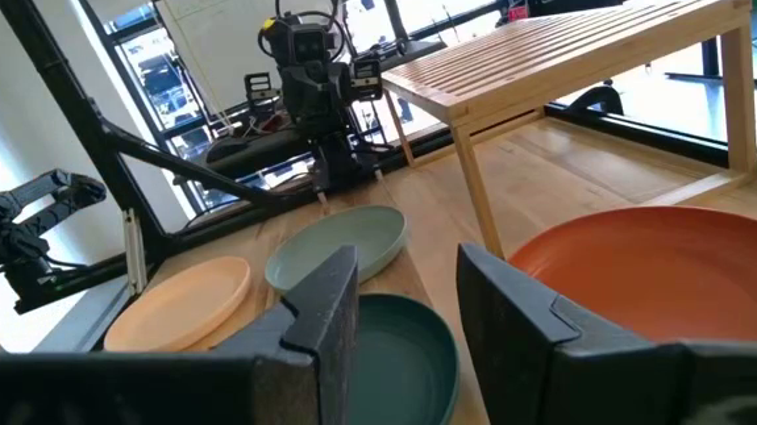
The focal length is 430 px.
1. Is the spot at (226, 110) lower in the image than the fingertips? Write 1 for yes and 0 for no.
0
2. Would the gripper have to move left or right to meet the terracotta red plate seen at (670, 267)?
right
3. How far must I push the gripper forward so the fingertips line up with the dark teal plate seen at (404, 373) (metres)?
about 0.151 m
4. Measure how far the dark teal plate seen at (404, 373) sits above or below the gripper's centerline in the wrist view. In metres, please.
0.182 m down
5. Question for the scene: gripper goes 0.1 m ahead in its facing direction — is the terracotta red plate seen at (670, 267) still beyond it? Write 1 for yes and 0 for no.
1
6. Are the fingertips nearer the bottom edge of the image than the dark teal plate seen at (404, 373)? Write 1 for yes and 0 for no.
0
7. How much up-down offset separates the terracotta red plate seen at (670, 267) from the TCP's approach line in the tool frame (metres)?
0.110 m down
